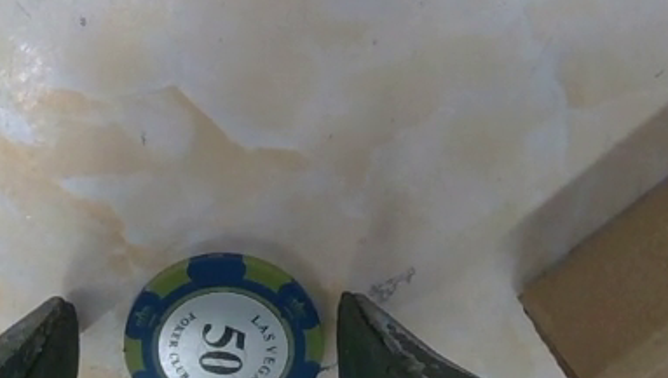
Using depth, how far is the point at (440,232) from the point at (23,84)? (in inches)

3.2 in

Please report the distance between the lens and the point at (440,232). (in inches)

Approximately 5.9 in.

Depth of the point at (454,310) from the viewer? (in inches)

About 6.1 in from the camera.

